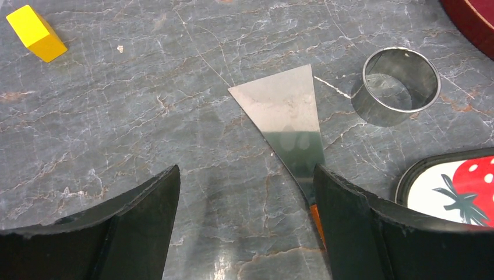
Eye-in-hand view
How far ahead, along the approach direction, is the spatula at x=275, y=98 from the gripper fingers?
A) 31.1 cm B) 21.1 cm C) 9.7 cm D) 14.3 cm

C

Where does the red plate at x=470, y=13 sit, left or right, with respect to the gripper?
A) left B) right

B

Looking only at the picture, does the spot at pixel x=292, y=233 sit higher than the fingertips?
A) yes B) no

B

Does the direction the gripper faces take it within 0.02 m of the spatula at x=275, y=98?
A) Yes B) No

B

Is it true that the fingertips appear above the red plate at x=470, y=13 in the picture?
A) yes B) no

B

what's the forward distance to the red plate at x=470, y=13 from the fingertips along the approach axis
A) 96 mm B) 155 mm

B

